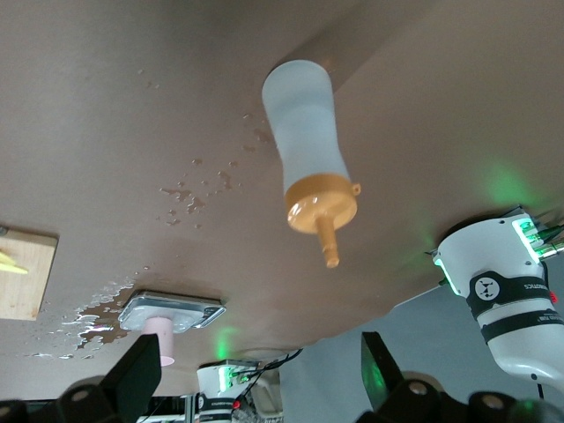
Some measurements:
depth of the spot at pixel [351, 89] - 36 centimeters
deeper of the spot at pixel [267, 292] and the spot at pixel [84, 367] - the spot at pixel [84, 367]
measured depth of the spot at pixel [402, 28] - 31 centimeters
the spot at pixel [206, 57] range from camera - 31 centimeters
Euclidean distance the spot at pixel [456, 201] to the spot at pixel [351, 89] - 31 centimeters
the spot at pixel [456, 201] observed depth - 55 centimeters
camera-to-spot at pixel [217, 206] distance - 49 centimeters
